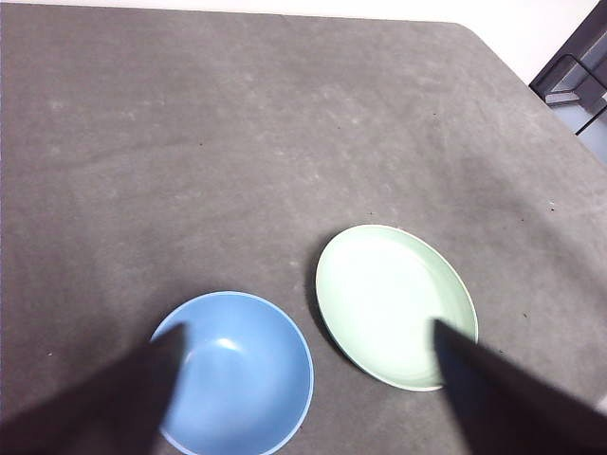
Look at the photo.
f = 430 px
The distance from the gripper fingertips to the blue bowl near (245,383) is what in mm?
292 millimeters
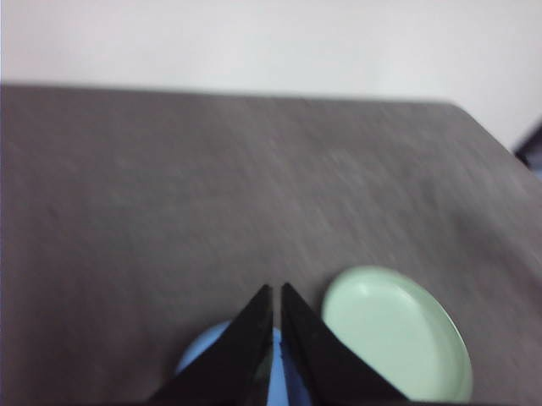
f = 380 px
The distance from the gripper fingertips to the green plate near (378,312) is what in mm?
439 millimeters
